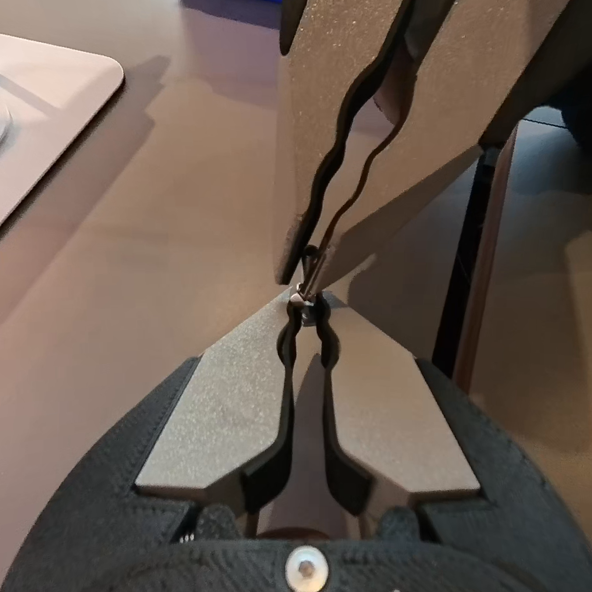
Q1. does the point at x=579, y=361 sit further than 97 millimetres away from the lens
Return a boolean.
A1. true

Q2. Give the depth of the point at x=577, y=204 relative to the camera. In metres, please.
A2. Around 0.217 metres.

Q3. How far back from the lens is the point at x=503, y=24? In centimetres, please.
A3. 9.3 centimetres from the camera.

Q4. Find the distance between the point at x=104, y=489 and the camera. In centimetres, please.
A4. The camera is 6.3 centimetres from the point at x=104, y=489.

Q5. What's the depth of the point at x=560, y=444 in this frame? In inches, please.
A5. The depth is 6.0 inches.

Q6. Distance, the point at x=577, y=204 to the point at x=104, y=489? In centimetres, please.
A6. Around 27.6 centimetres, point to point.

